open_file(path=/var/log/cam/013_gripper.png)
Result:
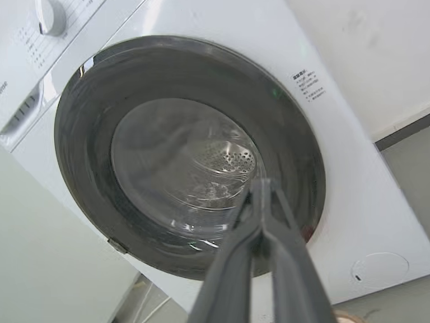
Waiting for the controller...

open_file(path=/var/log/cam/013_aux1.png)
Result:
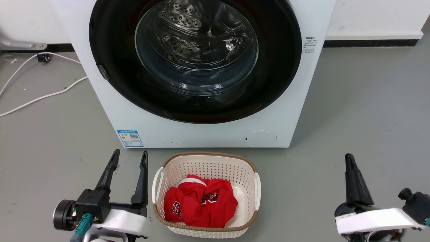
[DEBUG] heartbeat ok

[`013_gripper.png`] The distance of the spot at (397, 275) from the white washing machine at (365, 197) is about 0.215 m.
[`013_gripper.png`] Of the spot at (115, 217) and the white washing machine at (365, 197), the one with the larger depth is the spot at (115, 217).
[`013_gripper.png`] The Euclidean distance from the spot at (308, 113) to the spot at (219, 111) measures 0.142 m.
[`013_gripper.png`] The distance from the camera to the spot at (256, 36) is 0.380 m.
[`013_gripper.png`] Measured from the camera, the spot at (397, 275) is 0.510 m away.
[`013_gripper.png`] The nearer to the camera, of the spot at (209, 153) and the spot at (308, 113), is the spot at (308, 113).
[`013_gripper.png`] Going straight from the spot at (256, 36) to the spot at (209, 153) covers 0.228 m.
